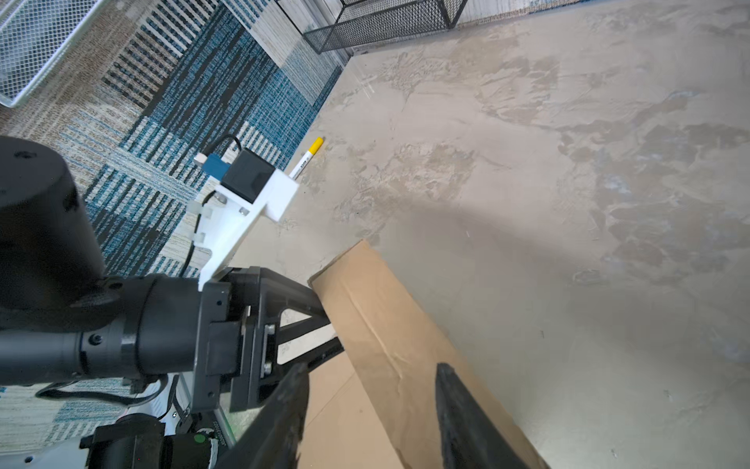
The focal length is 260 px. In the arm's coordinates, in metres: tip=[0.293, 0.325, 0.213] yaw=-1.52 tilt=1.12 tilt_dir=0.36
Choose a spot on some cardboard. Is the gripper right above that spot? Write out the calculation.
Cardboard: at (397, 346)
Going straight down, the gripper lands at: (426, 389)
Error right in the image ≈ -0.015 m
Error up in the image ≈ 0.021 m
Image right, in the arm's axes = (cos(yaw), sin(yaw)) = (cos(-1.52), sin(-1.52)) = (0.051, -0.999)
Image up, in the arm's axes = (-sin(yaw), cos(yaw)) = (0.999, 0.051)
Move = error right × image right + error up × image up = -0.015 × (0.051, -0.999) + 0.021 × (0.999, 0.051) = (0.020, 0.016) m
New position = tip + move = (0.293, 0.325) + (0.020, 0.016) = (0.313, 0.341) m
Distance to move = √(0.020² + 0.016²) = 0.026 m
Lined up (within 0.02 m)? 0.026 ≥ 0.02, so no
